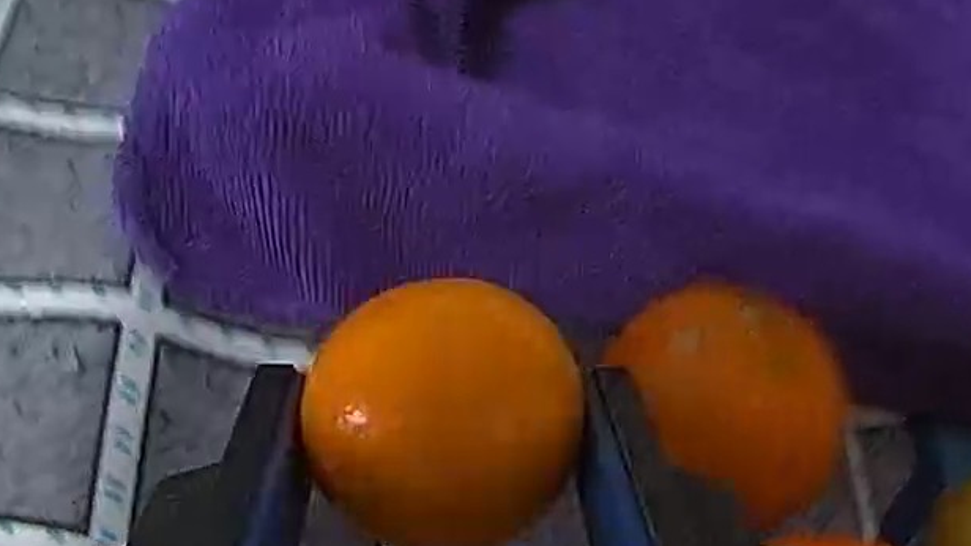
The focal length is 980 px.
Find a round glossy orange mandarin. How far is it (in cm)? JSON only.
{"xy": [443, 414], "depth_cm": 10.1}
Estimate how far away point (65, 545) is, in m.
0.117
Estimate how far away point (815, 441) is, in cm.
13.5
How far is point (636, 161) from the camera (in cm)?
14.5
